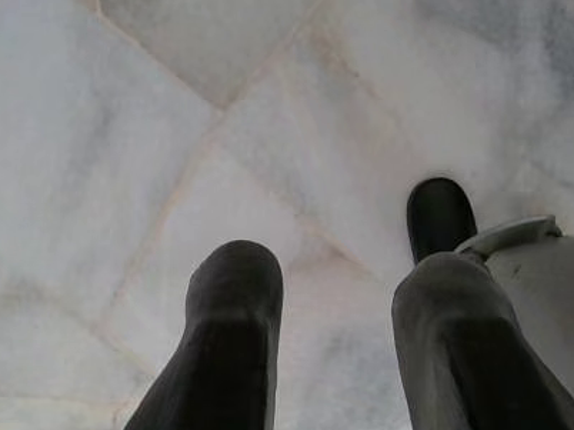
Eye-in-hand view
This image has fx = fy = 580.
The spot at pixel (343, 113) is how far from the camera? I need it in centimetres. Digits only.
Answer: 61.7
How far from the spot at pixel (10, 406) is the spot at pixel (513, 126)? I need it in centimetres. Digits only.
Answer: 64.4
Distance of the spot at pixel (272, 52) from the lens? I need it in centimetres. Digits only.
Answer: 61.8
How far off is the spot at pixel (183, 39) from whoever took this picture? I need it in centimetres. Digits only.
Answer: 62.4
